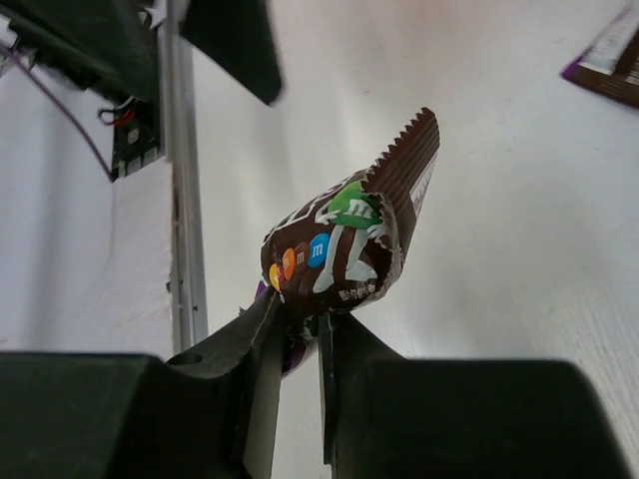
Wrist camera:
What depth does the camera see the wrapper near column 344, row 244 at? 9.5 centimetres
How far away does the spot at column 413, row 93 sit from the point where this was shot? 33.1 centimetres
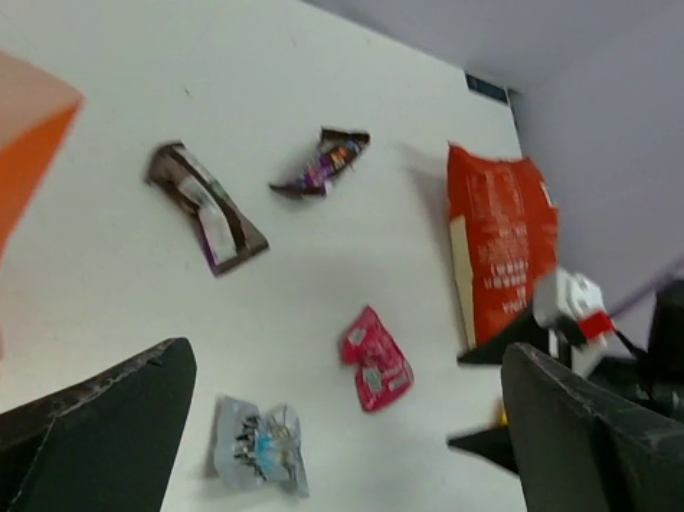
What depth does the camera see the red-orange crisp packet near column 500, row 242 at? 68.6 centimetres
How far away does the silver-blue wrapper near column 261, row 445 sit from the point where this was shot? 48.7 centimetres
